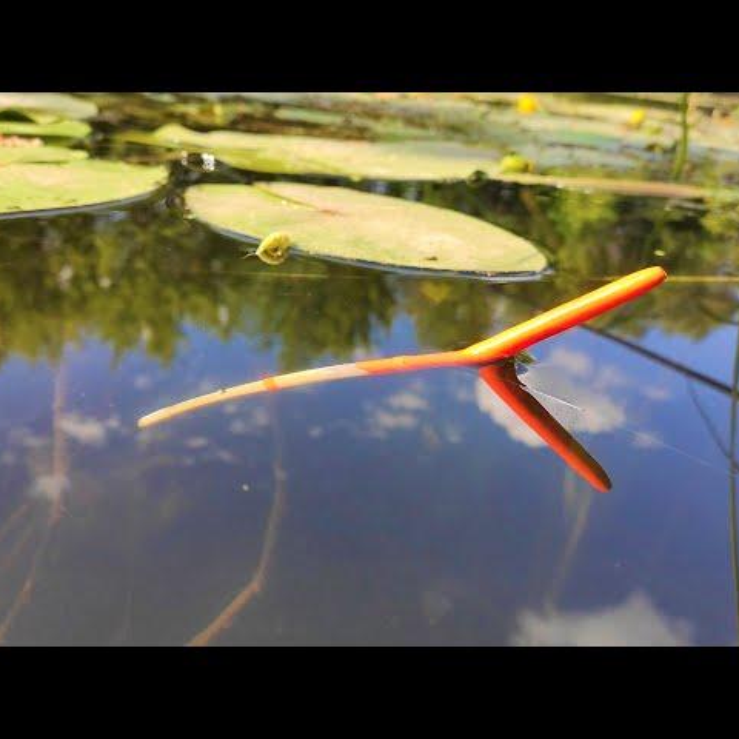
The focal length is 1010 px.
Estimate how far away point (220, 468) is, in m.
0.437
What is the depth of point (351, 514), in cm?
41.8
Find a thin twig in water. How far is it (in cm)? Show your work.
Location: (264, 551)
Opposite edges: (208, 644), (276, 407)
Size in the image = sqrt((276 - 208)^2 + (644 - 407)^2) = 247 px
Actual size ≈ 9.0 cm
Depth = focal length * actual size / size in the image = 1010 * 9.0 / 247 = 36.8 cm
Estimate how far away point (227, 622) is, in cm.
36.1
